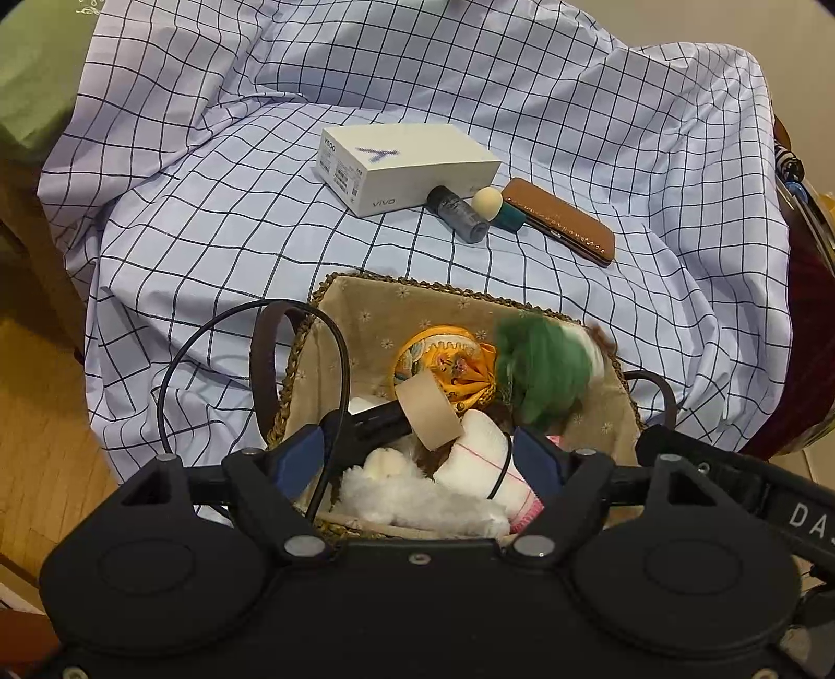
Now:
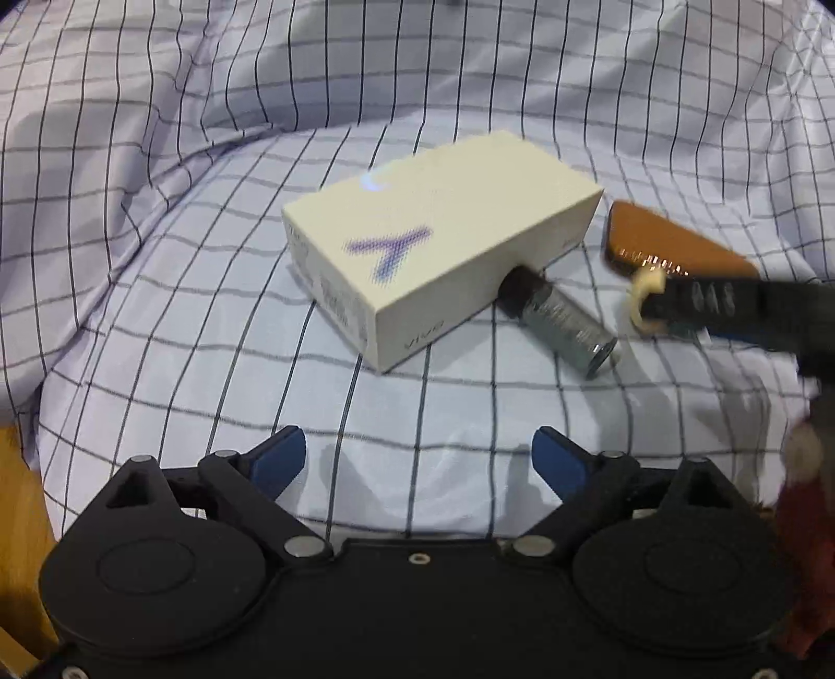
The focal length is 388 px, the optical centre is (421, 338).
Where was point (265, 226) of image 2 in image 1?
[296, 148]
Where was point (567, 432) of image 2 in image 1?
[452, 256]
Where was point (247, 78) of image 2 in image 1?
[297, 59]
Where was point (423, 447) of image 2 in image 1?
[374, 245]
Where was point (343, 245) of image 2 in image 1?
[355, 147]
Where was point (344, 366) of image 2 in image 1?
[338, 210]
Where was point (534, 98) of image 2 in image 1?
[481, 114]
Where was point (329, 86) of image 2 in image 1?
[348, 79]
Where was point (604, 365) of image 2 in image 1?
[482, 240]
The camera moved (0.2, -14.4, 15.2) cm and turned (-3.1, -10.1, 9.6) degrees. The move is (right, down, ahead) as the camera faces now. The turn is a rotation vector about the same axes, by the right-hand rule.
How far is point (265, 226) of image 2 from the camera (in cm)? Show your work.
Match in image 1: (296, 148)
Lens distortion: too large to triangulate
Depth by eye ~ 26.1 cm
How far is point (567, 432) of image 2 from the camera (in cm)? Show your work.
Match in image 1: (452, 256)
Lens distortion: too large to triangulate
Depth by eye ~ 17.2 cm
